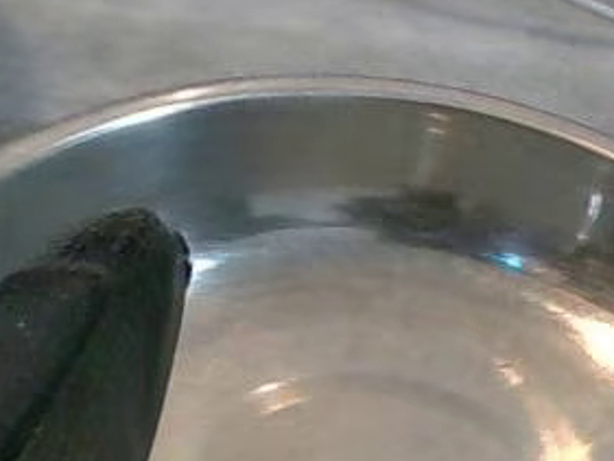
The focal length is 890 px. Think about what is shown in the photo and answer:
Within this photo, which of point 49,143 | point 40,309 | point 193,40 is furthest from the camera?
point 193,40

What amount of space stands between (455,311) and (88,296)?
0.093 m

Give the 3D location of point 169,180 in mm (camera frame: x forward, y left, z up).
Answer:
(147, 22, 8)

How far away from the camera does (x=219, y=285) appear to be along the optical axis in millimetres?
155

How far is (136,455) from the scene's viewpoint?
86mm

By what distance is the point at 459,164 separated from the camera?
157 millimetres

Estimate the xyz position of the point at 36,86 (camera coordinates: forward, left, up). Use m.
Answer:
(0.186, 0.055, 0.030)

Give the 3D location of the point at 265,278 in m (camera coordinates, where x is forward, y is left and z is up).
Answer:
(0.157, 0.007, -0.008)

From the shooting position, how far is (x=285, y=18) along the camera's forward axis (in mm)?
211

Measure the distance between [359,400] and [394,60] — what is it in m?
0.089

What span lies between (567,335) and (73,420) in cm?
10.6

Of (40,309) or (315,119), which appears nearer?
(40,309)

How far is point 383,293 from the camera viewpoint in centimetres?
15.8

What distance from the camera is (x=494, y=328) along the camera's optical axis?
155mm

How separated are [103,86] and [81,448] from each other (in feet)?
0.420

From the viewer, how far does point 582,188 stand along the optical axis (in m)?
0.155

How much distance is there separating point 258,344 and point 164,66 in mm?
74

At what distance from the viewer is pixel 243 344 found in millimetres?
151

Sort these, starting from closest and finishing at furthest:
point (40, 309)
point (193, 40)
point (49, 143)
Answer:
point (40, 309) < point (49, 143) < point (193, 40)

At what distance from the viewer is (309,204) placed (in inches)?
6.19

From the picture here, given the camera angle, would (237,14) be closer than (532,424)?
No

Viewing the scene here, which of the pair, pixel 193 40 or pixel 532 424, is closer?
pixel 532 424

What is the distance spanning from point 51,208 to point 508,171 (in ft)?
0.255
